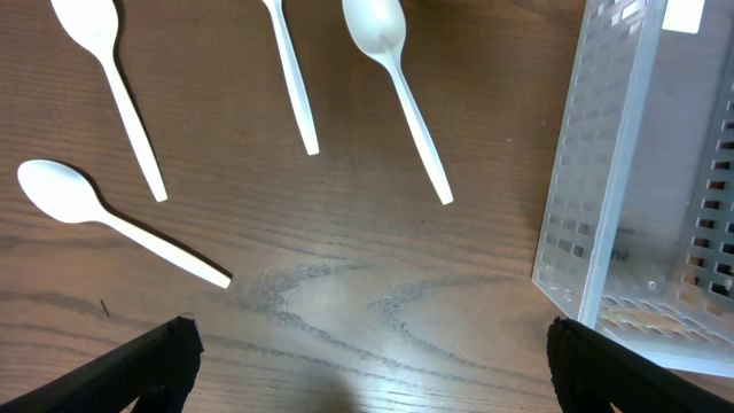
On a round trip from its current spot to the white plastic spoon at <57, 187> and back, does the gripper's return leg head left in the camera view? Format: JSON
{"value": "no"}
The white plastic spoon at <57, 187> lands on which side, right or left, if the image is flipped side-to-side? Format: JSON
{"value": "right"}
